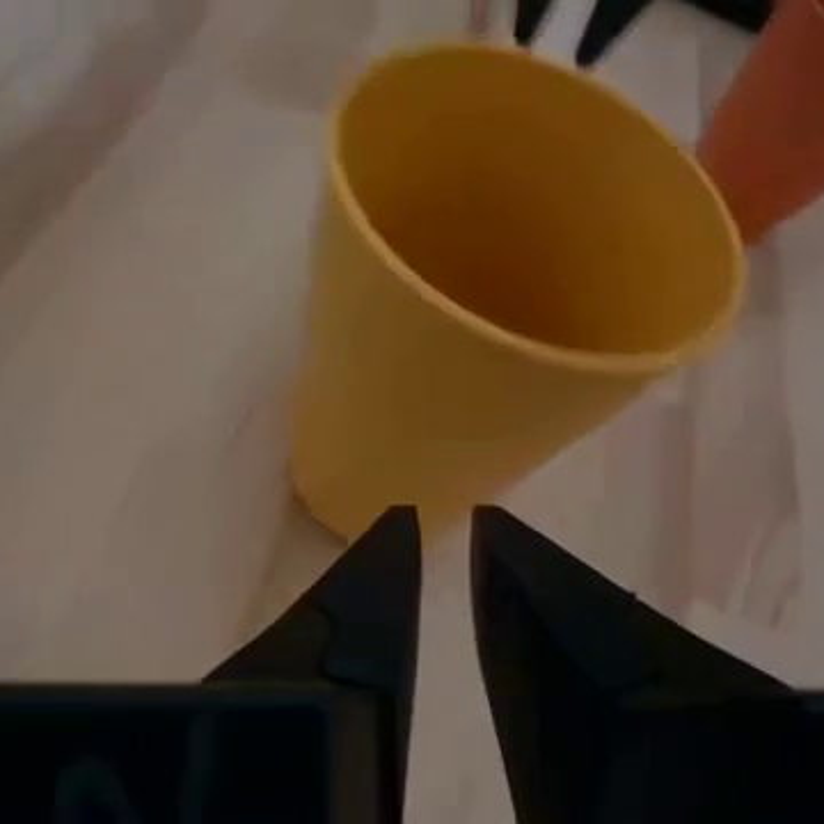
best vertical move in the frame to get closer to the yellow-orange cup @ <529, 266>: up
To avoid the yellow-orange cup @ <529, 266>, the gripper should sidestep left.
